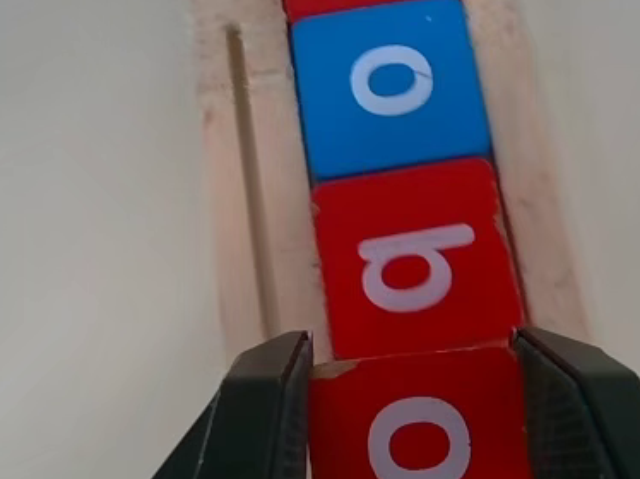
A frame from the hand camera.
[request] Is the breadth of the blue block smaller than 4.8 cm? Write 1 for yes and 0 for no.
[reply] 1
